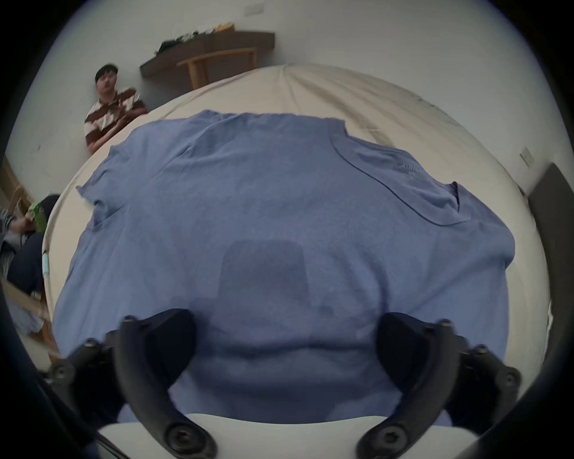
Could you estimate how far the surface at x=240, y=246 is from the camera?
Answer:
13.5 centimetres
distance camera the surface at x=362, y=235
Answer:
14.1 centimetres
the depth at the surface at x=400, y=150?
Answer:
16.2 centimetres
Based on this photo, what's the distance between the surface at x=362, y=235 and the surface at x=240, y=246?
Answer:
10.5 centimetres
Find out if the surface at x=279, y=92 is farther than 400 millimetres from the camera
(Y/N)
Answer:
N
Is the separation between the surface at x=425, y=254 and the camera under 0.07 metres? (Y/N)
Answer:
N
